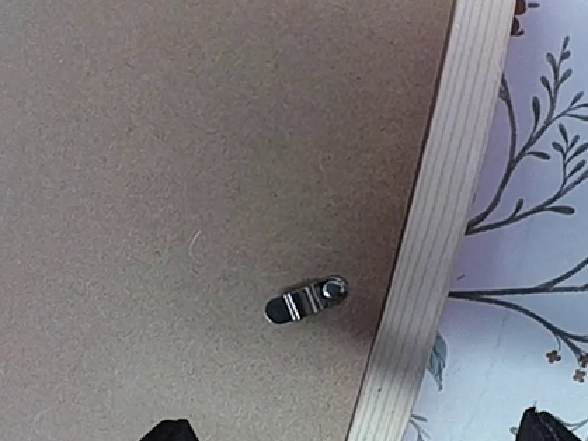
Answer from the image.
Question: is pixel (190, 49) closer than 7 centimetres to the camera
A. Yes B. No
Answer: B

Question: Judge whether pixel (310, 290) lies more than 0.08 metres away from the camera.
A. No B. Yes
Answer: B

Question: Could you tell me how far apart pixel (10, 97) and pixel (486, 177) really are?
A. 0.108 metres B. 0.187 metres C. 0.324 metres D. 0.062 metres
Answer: B

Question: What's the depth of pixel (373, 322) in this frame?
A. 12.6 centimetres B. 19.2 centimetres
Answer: A

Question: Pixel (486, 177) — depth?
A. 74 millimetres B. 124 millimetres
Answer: B

